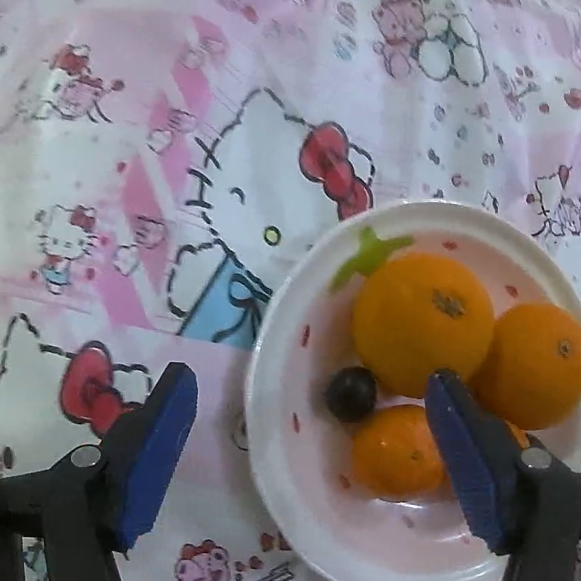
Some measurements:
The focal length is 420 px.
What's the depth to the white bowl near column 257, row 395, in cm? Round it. About 16 centimetres from the camera.
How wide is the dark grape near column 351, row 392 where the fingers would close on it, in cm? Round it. Approximately 2 centimetres.
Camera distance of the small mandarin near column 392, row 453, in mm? That's 154 millimetres.
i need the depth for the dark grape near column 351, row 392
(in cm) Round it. Roughly 17 centimetres.
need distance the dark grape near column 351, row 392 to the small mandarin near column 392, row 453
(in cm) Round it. Looks like 3 centimetres.
